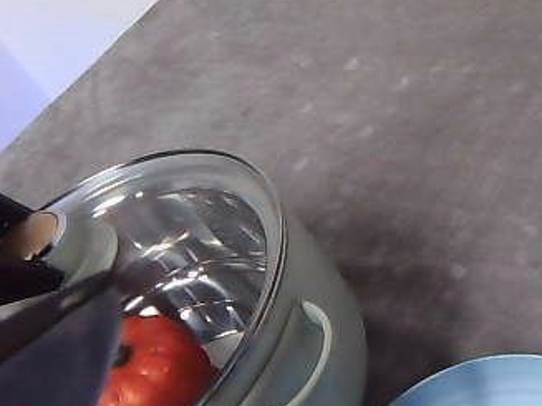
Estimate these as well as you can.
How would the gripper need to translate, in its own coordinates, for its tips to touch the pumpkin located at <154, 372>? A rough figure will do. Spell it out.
twelve centimetres to the left, nineteen centimetres down and twenty-two centimetres forward
